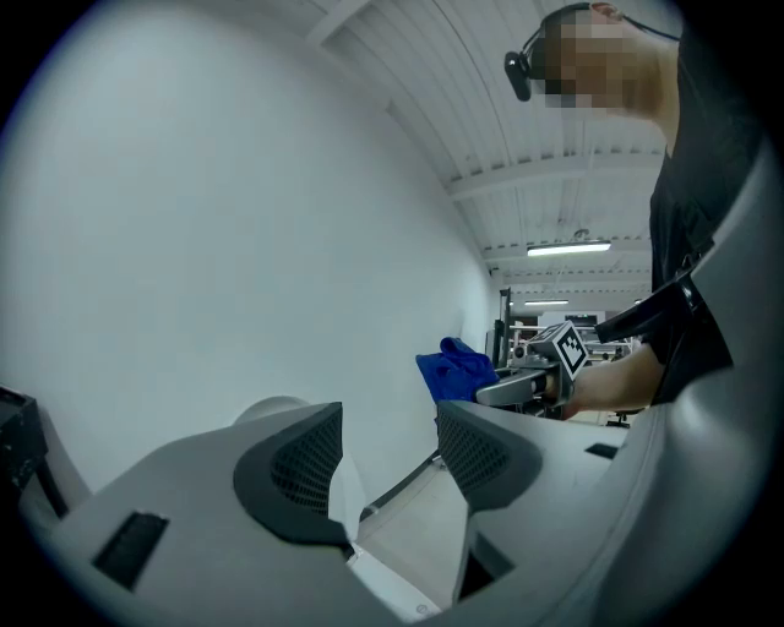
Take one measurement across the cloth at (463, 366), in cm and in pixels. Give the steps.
Actual span ≈ 8.7 cm
Edges: (426, 384), (487, 356)
Span in pixels = √((487 - 426)² + (384 - 356)²) = 67 px
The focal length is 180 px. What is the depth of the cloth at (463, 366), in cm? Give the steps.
Distance from the camera = focal length × actual span / span in pixels = 180 × 8.7 / 67 = 23.4 cm
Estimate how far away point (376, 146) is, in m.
0.80
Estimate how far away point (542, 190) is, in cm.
151.8
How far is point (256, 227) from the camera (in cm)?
37.7
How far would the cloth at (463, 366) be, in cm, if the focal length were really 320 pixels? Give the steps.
Distance from the camera = focal length × actual span / span in pixels = 320 × 8.7 / 67 = 41.6 cm
